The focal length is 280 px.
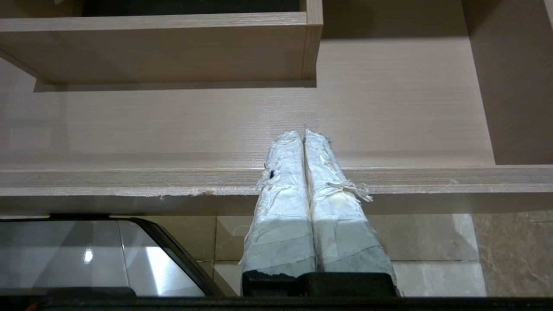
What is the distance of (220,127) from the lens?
1.260 feet

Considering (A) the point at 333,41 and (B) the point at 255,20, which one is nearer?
(B) the point at 255,20

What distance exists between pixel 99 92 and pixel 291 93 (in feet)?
0.96

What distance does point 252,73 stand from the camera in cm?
39.5

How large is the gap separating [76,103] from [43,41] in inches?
3.79

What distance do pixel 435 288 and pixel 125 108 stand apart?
2.196 ft

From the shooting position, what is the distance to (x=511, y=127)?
0.35 metres

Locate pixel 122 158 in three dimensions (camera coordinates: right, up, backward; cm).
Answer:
(-21.2, -0.3, -37.6)

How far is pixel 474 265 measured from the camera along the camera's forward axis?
582 mm

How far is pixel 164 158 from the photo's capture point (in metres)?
0.37

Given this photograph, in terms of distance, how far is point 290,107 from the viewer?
1.298 feet

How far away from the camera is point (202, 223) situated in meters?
0.62

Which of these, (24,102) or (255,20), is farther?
(24,102)

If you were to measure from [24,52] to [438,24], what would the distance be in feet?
1.98

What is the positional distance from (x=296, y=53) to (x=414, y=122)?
19.6cm

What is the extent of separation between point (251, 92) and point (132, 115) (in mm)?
173

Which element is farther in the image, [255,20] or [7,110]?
[7,110]

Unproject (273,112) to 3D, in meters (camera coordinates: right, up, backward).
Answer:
(-0.006, 0.061, -0.391)

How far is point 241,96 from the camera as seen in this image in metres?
0.40

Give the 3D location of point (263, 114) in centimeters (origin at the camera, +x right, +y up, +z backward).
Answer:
(-2.1, 5.8, -39.0)

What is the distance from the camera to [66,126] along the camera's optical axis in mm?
402
